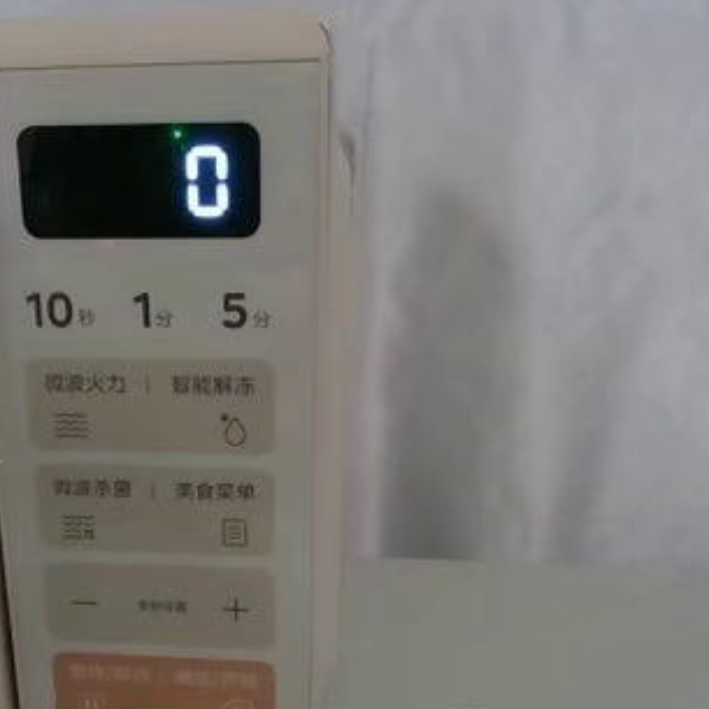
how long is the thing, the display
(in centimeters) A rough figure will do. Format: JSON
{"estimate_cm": 5}
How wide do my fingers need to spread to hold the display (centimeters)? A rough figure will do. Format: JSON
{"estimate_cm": 2}
